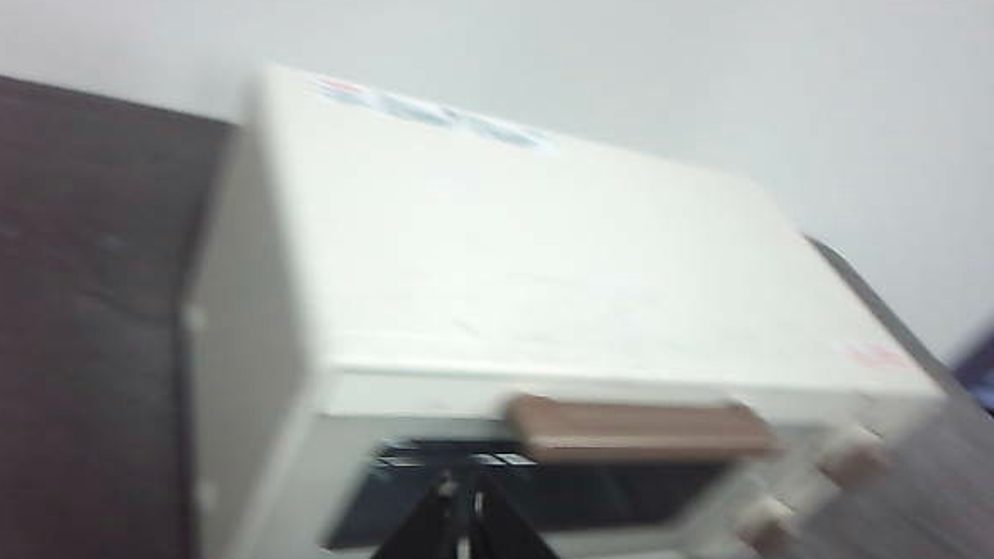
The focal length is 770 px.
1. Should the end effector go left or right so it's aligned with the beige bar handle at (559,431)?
right
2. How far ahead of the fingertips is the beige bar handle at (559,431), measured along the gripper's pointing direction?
about 144 mm
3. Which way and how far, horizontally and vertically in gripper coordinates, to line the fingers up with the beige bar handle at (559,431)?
36 mm to the right, then 73 mm down
